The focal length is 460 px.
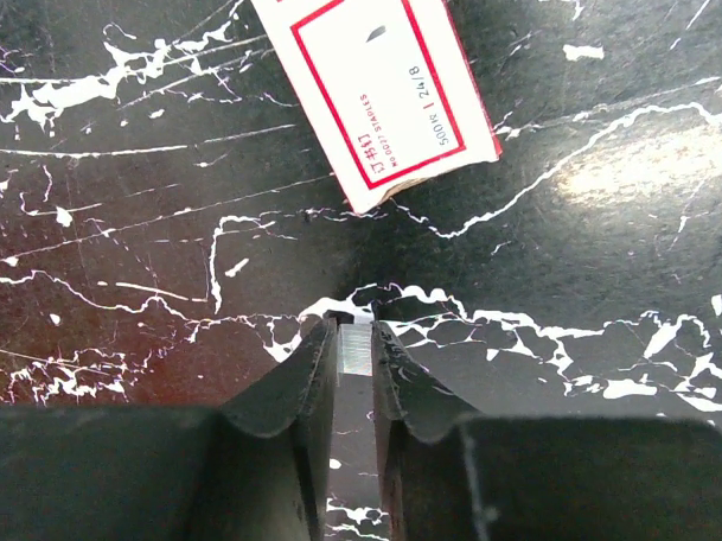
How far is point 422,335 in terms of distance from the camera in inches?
5.88

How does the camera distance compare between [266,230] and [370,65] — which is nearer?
[370,65]

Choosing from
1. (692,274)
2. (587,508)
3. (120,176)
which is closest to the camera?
(587,508)

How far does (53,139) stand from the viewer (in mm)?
145

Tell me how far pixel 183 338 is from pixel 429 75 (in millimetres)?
128

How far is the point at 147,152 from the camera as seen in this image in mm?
141

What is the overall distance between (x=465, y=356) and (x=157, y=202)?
11.1cm

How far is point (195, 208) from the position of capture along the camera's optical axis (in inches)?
5.75

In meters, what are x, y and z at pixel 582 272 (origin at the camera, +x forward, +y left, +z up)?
(0.129, -0.062, 0.000)

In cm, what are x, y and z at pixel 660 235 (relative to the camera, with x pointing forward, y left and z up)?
(12.0, -7.8, 0.9)

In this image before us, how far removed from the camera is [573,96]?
0.110m

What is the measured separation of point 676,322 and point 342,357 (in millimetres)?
101

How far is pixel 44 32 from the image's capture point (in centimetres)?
13.0

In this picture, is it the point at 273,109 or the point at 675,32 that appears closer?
the point at 675,32

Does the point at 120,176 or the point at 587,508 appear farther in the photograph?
the point at 120,176

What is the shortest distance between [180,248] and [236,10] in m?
0.075

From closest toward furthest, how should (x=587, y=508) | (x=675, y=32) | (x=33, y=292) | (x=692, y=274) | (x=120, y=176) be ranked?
(x=587, y=508) → (x=675, y=32) → (x=692, y=274) → (x=120, y=176) → (x=33, y=292)

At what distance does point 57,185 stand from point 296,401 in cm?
12.6

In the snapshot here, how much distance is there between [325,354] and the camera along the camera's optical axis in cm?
11.2

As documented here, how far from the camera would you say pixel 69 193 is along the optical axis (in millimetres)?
154

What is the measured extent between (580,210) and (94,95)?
14.2 centimetres

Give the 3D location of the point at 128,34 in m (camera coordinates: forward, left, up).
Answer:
(0.125, 0.064, 0.065)

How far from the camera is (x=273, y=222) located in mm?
142
